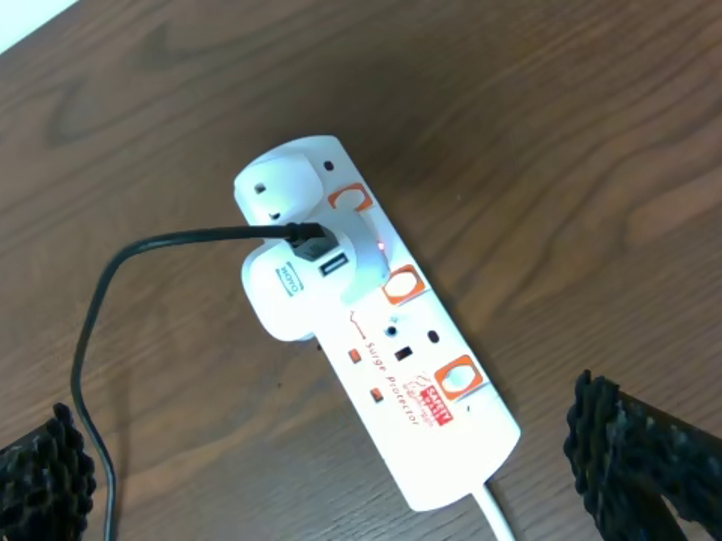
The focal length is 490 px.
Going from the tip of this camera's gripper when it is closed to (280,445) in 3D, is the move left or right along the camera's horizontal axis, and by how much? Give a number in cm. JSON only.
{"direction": "left", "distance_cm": 3.6}

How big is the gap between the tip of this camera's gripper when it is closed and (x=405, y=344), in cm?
15.9

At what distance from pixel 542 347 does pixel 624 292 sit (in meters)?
0.051

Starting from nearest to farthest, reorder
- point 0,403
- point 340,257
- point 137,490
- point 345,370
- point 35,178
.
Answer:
1. point 340,257
2. point 345,370
3. point 137,490
4. point 0,403
5. point 35,178

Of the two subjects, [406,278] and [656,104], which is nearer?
[406,278]

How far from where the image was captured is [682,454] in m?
0.072

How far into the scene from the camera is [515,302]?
27.2 centimetres

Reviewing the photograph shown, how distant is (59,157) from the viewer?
326 millimetres

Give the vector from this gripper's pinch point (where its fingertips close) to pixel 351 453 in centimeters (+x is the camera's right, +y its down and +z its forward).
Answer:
(0.4, 6.6, 17.4)

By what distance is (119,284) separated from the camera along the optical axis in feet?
0.995

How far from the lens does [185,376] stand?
0.944 ft

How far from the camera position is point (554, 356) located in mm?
265

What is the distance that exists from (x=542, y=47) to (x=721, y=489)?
0.284 metres

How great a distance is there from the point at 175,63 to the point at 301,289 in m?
0.208

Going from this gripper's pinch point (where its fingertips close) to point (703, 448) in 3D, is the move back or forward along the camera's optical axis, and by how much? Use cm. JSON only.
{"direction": "back", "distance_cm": 2.5}

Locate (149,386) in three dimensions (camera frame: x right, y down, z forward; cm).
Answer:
(-13.1, 7.2, 28.9)

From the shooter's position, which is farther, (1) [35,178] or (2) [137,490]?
(1) [35,178]

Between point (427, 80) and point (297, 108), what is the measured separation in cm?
8.2

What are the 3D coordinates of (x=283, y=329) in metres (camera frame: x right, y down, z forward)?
(-0.037, 0.028, 0.230)

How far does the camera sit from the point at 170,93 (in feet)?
1.056

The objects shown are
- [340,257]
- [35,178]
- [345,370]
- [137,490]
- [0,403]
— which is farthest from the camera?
[35,178]

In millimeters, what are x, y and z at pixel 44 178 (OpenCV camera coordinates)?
(-226, -66, 324)

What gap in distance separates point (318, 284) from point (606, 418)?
0.505 ft

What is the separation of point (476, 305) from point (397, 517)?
0.394ft

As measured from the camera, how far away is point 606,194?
0.906 feet

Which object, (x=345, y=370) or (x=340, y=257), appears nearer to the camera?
(x=340, y=257)

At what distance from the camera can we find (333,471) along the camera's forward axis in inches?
10.56
